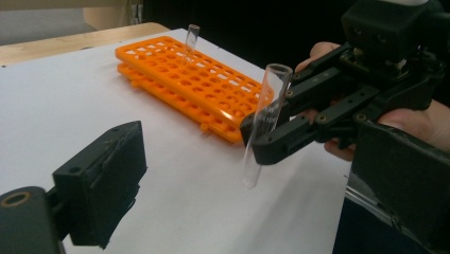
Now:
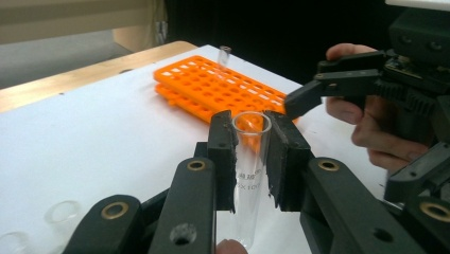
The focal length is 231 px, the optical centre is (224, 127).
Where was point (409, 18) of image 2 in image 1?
moved
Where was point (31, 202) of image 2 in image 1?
out of view
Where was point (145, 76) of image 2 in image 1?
[109, 55]
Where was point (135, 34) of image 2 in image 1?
[108, 15]
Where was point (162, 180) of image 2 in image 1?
hidden
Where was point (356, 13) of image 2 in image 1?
[332, 9]
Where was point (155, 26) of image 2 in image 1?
[130, 10]
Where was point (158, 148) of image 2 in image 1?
hidden
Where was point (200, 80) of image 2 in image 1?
[166, 62]
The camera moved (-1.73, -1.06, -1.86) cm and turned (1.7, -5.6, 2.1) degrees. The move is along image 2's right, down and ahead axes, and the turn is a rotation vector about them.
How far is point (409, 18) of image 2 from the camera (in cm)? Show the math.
In image 1: it moved, so can't triangulate
Depth ≈ 15.3 cm
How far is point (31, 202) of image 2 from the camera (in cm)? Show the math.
In image 1: out of view, so can't triangulate
Depth ≈ 24.0 cm
